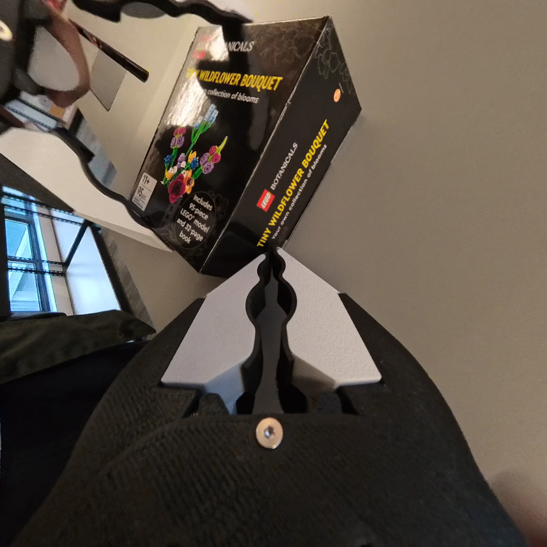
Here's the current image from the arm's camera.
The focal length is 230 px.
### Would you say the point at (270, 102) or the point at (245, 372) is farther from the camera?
point at (270, 102)

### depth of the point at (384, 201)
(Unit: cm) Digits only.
13.5

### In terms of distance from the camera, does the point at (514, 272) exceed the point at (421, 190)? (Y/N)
N

